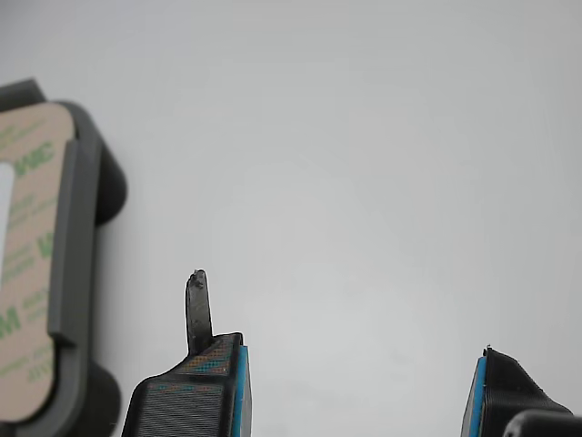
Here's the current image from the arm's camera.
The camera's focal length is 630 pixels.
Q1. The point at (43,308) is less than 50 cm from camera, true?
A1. yes

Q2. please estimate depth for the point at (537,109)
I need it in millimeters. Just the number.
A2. 332

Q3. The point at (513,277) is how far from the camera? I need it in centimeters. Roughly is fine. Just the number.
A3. 29

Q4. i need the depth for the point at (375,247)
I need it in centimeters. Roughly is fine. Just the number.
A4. 31

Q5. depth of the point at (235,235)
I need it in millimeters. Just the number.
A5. 313

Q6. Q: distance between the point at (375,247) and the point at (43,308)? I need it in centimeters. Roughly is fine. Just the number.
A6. 16

